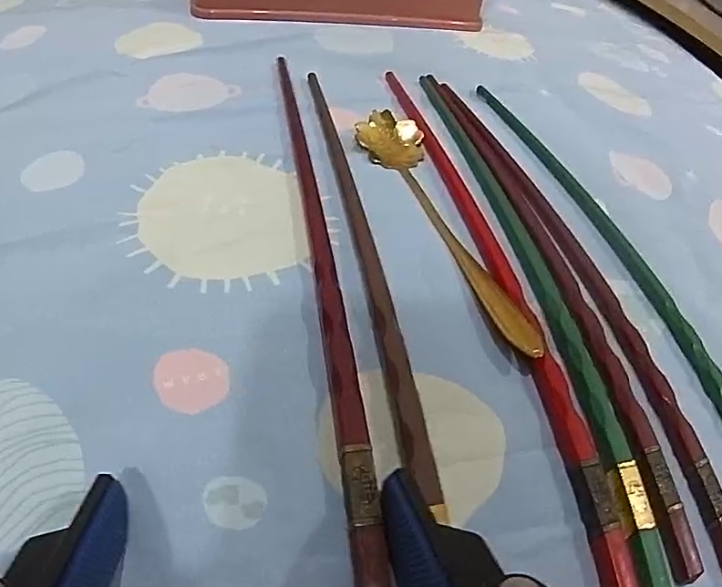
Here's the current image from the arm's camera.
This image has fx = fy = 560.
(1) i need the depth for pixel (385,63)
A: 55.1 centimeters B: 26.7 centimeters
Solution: B
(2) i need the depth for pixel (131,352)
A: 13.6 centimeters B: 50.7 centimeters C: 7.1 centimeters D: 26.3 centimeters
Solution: A
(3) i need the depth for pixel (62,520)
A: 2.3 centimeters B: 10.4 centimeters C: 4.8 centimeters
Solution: B
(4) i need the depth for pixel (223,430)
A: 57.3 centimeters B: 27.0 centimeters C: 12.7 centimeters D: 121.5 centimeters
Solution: C
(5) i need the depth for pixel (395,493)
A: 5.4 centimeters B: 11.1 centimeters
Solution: B
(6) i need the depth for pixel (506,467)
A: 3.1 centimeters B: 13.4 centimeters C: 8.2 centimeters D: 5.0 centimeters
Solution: B
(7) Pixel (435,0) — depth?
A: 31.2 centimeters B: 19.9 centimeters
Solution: A
